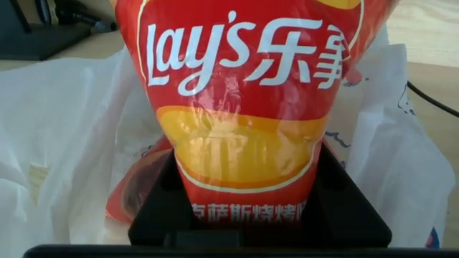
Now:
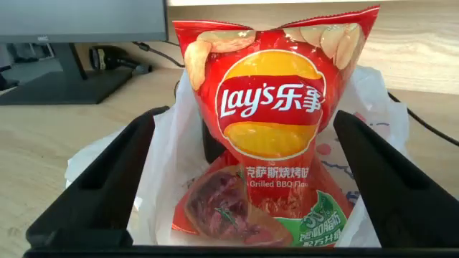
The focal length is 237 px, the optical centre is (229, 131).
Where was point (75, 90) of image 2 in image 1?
[14, 44]
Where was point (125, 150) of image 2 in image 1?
on the gripper
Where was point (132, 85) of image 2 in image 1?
[89, 43]
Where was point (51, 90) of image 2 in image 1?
out of view
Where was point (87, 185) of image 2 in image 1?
on the gripper
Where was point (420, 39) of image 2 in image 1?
[417, 2]
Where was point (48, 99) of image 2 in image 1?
out of view
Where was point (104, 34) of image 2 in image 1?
out of view
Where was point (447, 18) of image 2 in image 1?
out of view
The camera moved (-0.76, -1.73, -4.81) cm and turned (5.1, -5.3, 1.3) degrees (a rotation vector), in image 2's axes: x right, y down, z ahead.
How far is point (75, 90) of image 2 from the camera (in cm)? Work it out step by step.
In image 1: (14, 44)
Lens distortion: small
Corrected for the turn = (14, 44) rotated by (-5.1, 5.3, -1.3) degrees = (54, 77)
Shift in x = 54 - 75 = -21 px
Pixels from centre = 54 - 229 = -175 px
Depth = (focal length * move right - pixels from centre * move ahead) / shift = (237 * (-0.76) - (-175) * (-4.81)) / (-21) = (-180.12 - 841.75) / (-21) = -1021.87 / (-21) = 48.7 cm
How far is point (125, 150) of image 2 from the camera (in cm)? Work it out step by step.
In image 1: it moves with the camera, so can't triangulate
Estimated depth: about 9.4 cm
